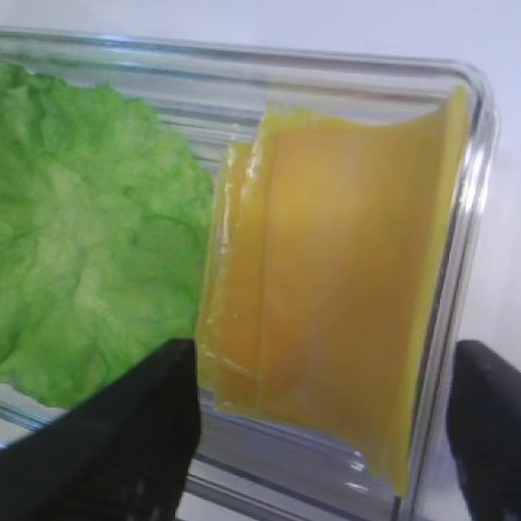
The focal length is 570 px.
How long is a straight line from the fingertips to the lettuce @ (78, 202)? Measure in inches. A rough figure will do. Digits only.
5
